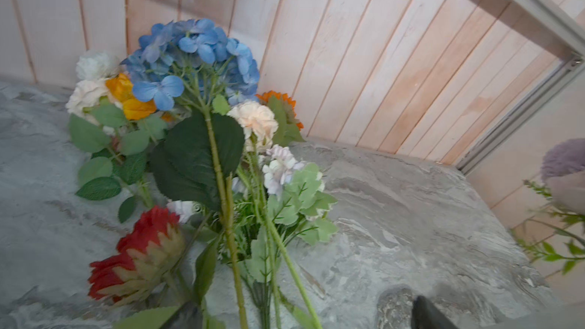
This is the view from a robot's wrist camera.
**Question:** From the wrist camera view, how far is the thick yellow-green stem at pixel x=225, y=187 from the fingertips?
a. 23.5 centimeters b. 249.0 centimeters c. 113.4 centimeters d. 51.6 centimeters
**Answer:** a. 23.5 centimeters

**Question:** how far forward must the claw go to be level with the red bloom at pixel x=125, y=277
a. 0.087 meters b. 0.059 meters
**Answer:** a. 0.087 meters

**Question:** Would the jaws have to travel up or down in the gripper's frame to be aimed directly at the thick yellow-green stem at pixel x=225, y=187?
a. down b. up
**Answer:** a. down

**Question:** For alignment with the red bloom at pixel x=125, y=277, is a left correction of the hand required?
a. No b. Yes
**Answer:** b. Yes

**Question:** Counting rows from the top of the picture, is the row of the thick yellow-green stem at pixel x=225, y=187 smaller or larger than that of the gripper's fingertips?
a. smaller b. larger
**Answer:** a. smaller

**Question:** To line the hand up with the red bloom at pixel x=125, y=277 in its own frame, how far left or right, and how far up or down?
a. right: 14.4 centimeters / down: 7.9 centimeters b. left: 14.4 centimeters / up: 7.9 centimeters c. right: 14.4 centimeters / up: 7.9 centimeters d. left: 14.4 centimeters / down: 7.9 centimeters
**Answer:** d. left: 14.4 centimeters / down: 7.9 centimeters

